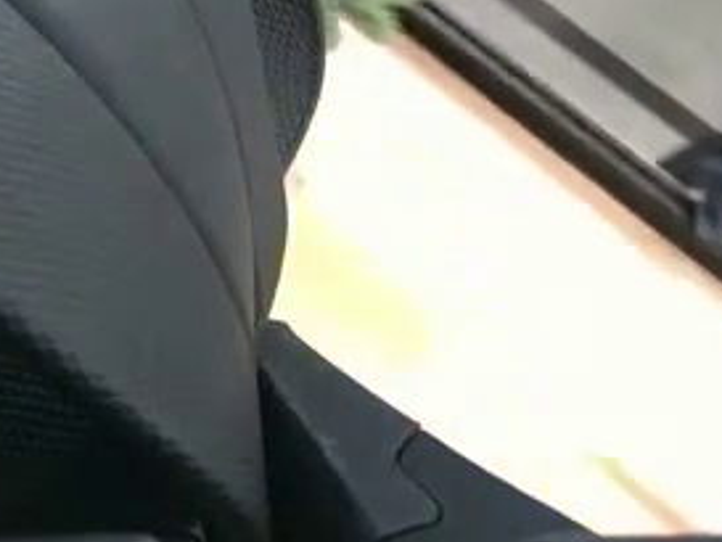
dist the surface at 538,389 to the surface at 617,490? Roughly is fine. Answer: About 60 millimetres.
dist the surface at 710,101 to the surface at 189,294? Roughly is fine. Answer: About 2134 millimetres.
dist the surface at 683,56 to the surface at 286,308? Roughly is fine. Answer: About 1865 millimetres.
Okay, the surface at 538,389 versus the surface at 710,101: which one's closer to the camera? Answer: The surface at 538,389.
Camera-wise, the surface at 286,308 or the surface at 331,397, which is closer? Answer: The surface at 331,397.
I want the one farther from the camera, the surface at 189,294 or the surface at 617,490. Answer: The surface at 617,490.
